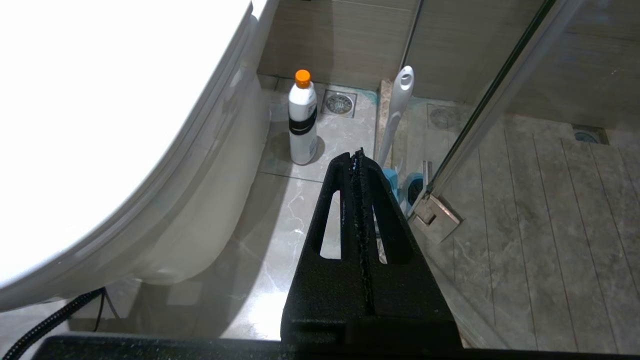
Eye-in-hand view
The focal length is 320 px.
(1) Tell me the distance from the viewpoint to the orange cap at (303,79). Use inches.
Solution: 24.9
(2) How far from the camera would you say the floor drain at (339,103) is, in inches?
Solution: 36.4
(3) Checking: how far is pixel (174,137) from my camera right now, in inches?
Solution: 13.4
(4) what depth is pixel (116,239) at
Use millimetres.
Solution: 324
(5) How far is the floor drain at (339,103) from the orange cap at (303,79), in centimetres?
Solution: 30.7
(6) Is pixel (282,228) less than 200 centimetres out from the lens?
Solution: Yes.
